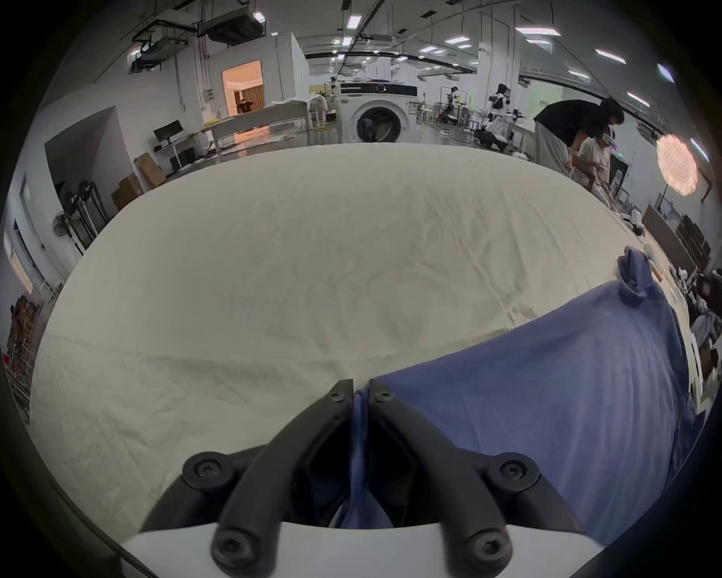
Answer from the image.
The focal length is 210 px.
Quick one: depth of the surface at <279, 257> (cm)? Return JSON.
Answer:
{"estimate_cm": 20.8}
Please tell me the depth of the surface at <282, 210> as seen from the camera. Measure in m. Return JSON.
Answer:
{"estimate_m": 0.272}
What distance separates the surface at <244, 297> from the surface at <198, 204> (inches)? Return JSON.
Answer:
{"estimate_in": 12.7}
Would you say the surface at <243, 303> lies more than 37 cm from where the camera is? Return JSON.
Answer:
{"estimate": false}
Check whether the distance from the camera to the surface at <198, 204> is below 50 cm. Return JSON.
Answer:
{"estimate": true}
